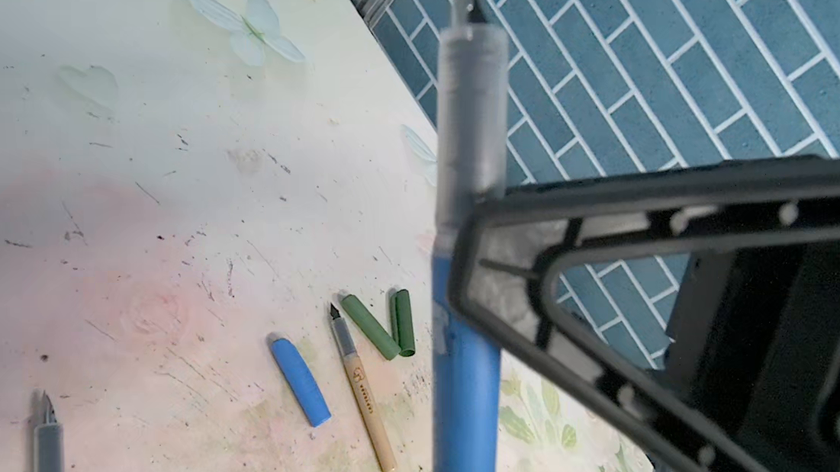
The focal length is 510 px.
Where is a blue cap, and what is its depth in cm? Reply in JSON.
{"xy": [284, 352], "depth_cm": 32.6}
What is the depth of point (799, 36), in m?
0.520
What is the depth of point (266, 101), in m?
0.436
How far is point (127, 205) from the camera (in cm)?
30.5
